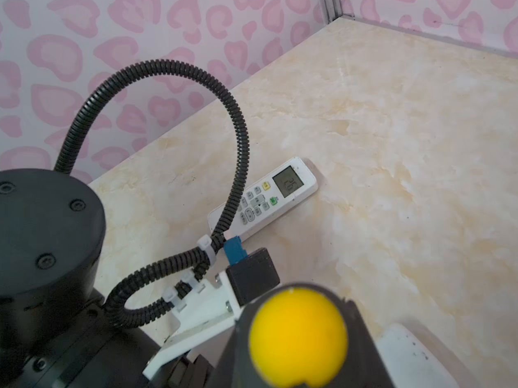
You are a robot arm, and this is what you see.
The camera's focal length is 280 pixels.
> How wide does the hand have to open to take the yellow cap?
About 2 centimetres.
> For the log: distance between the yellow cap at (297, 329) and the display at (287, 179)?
It comes to 27 centimetres.
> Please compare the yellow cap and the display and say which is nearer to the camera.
Closer: the yellow cap
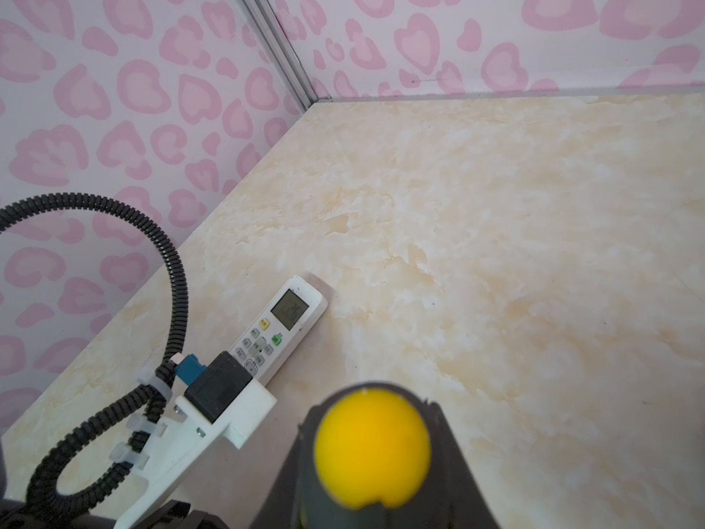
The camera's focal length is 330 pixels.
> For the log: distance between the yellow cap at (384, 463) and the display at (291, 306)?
It comes to 26 centimetres.
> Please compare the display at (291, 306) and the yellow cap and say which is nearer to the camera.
Closer: the yellow cap
